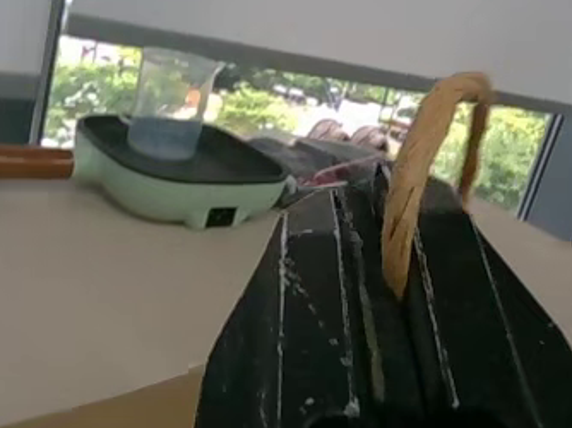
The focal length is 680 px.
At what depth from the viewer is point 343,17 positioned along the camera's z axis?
1005mm

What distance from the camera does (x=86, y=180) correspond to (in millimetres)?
593

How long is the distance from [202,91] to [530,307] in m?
0.597

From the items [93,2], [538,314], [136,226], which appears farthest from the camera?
[93,2]

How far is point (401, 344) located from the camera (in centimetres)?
6.5

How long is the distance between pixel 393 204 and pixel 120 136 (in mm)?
598

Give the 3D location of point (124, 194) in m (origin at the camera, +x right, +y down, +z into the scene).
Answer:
(-0.133, -0.017, 0.571)

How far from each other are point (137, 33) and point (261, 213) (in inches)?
13.65

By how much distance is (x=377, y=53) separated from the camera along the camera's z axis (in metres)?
1.068

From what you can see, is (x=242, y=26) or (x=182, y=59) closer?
(x=182, y=59)

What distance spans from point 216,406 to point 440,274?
24 millimetres

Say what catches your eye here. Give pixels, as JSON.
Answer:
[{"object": "bag handle", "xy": [420, 160]}]

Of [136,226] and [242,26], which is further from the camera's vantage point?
[242,26]

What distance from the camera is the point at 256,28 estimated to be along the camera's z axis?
0.933m

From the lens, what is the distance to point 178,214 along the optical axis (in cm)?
57.7

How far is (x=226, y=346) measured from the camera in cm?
6.6

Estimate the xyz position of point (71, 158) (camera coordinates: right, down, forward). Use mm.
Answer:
(-183, -49, 587)

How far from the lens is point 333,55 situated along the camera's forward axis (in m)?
1.023
